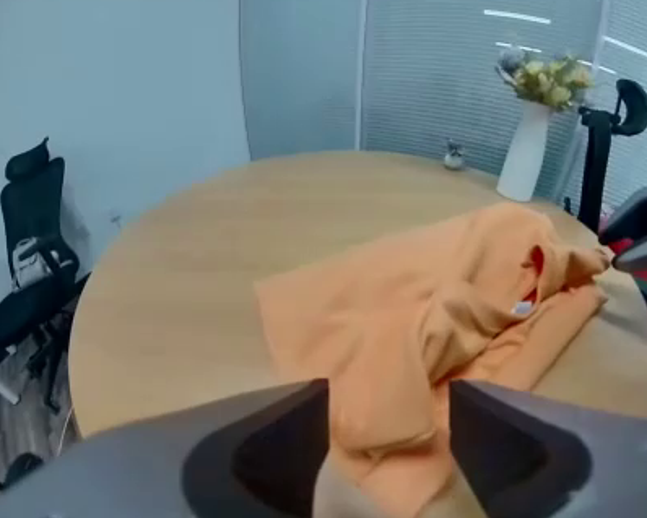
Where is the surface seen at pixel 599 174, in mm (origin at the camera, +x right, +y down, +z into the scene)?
(684, -233, 353)

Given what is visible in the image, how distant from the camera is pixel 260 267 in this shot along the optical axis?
0.314 metres

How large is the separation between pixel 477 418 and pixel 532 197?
0.682m

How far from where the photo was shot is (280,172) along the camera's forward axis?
0.644 metres

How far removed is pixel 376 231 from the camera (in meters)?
0.361

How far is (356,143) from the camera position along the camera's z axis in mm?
1372

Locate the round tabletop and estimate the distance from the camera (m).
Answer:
[187, 283], 0.302 m

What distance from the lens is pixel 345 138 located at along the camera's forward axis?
1.408 meters

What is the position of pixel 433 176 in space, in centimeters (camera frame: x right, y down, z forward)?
(28.9, -23.1, 59.9)

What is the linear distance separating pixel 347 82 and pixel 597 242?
1.401m

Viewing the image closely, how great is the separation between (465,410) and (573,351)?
19.8 centimetres

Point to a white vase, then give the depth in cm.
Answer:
(525, 158), 40.9 cm

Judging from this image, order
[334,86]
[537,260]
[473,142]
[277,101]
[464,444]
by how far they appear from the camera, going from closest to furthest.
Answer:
1. [464,444]
2. [537,260]
3. [473,142]
4. [334,86]
5. [277,101]

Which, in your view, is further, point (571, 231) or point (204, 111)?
point (204, 111)

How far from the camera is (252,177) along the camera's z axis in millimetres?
621

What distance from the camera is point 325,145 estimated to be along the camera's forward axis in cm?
152.7

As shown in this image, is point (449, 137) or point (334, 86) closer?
point (449, 137)

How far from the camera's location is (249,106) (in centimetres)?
181.2

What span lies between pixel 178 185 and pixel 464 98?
6.525 ft
